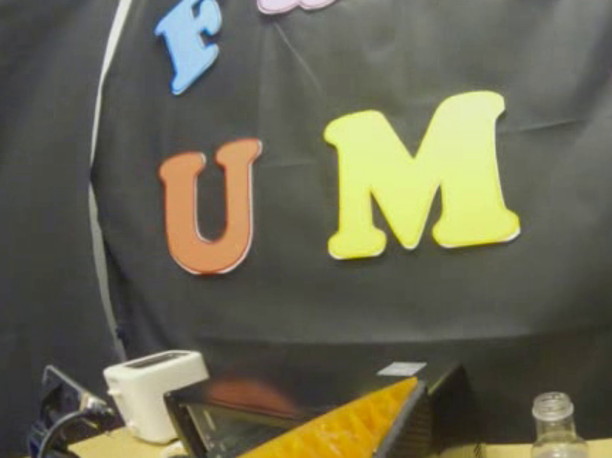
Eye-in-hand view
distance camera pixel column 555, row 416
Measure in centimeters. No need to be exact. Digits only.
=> 35
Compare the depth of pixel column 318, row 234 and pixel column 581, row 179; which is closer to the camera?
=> pixel column 581, row 179
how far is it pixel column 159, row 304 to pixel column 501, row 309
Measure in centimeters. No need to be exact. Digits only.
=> 84
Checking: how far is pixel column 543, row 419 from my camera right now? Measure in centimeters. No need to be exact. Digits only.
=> 36
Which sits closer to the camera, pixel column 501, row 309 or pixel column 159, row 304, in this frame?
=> pixel column 501, row 309
